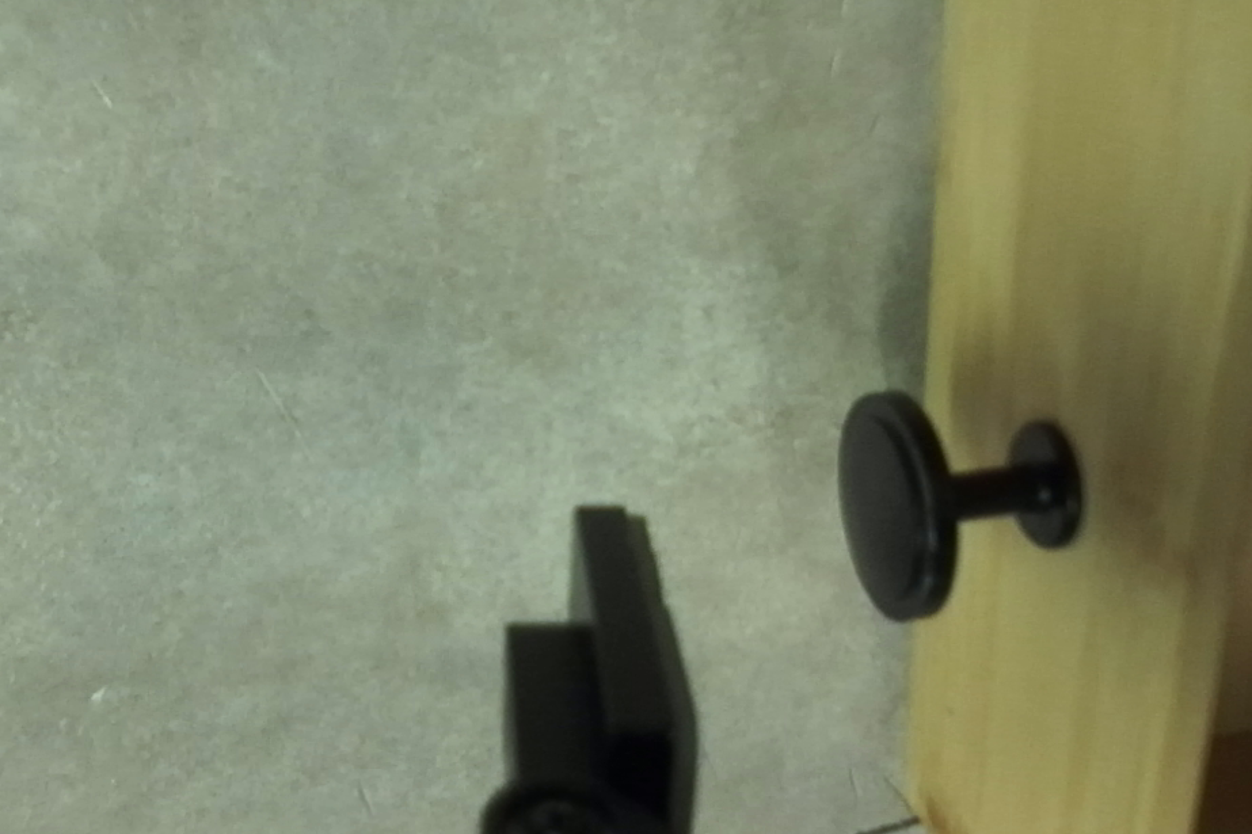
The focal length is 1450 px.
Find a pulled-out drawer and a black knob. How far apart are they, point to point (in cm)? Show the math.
Pulled-out drawer: pixel (1106, 137), depth ~ 16.9 cm
Black knob: pixel (897, 505), depth ~ 18.5 cm
Difference across the image ~ 4.7 cm
Depth difference = 18.5 - 16.9 = 1.6 cm
Total distance = sqrt(difference across the image**2 + depth difference**2) = sqrt(4.7**2 + 1.6**2) = 5.0 cm
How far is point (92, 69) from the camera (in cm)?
19.5
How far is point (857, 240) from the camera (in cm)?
22.3
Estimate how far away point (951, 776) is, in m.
0.237
